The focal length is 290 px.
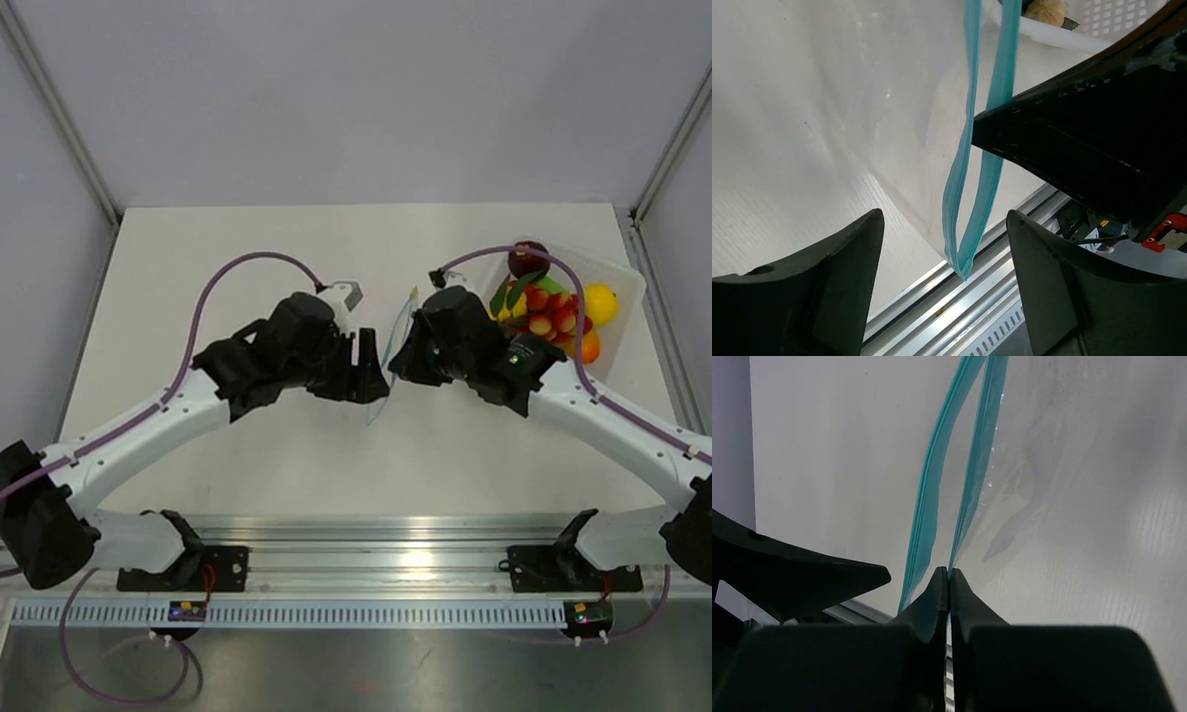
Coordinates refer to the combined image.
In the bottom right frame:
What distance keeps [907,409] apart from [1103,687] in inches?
15.42

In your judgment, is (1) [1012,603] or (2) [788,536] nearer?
(1) [1012,603]

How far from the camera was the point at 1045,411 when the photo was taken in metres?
0.286

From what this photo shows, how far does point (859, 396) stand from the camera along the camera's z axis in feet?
1.343

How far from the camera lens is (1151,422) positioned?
24.3cm

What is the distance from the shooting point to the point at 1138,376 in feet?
0.800

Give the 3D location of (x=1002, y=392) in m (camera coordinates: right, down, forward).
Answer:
(0.053, -0.153, 0.305)

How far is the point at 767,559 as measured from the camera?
15.3 centimetres

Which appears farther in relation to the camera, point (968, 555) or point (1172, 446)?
point (968, 555)

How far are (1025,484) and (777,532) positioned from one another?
499 millimetres

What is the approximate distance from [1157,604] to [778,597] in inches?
11.90

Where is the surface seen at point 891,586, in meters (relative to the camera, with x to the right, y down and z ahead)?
(-0.090, 0.072, 0.427)

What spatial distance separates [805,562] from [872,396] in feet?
1.028

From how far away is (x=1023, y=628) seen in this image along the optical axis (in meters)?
0.034

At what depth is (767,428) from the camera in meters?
0.537

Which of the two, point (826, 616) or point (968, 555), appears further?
point (826, 616)

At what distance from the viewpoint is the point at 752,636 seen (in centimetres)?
3.3
